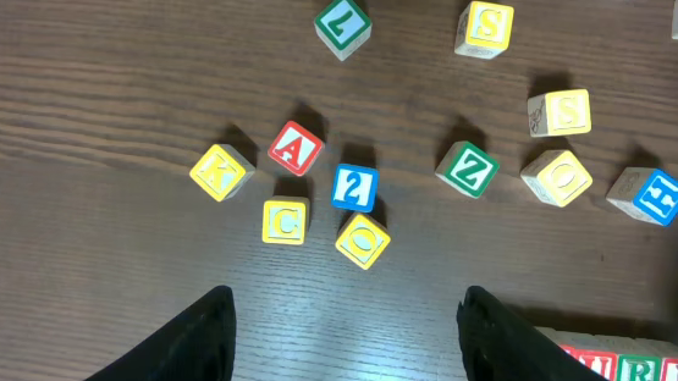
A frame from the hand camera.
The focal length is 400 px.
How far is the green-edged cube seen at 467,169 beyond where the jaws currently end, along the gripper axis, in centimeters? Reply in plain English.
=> Ignoring sideways offset, the green-edged cube seen at 467,169 is ahead of the fingertips along the gripper's axis by 17.7 centimeters.
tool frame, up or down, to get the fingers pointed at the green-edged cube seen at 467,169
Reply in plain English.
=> For pointing at the green-edged cube seen at 467,169, the required vertical shift in the gripper's frame is down.
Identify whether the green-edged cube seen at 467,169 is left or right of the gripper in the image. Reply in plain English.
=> To bring the tool in line with the green-edged cube seen at 467,169, nudge it right.
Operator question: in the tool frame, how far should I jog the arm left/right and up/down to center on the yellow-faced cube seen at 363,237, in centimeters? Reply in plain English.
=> The sideways and vertical offset from the gripper's axis to the yellow-faced cube seen at 363,237 is 1.4 centimeters to the right and 9.4 centimeters down.
